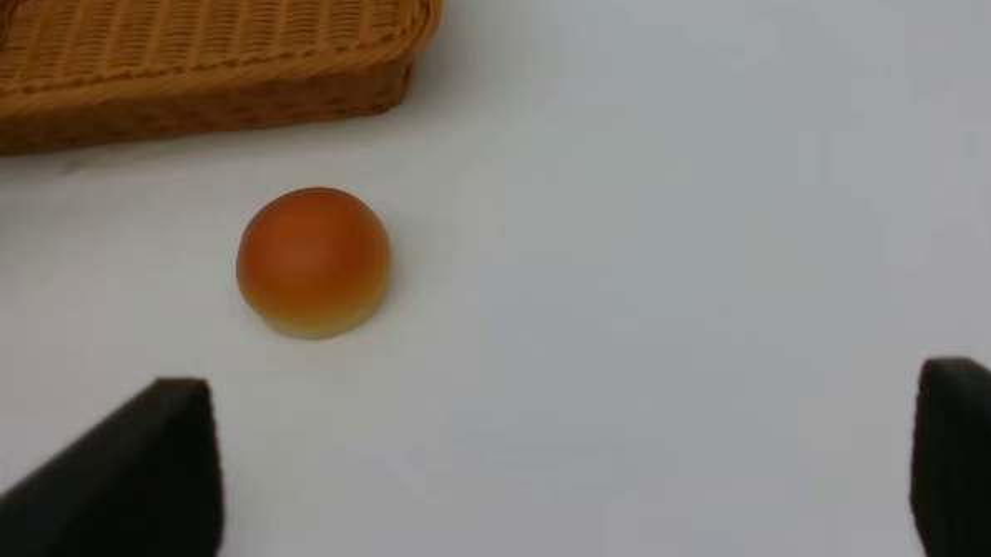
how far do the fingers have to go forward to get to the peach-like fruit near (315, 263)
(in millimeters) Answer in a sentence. The approach depth from the fingertips to the peach-like fruit near (315, 263) is about 275 millimeters.
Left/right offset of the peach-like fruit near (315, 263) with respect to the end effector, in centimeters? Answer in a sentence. Measured left/right from the fingertips, the peach-like fruit near (315, 263) sits 9.4 centimeters left.
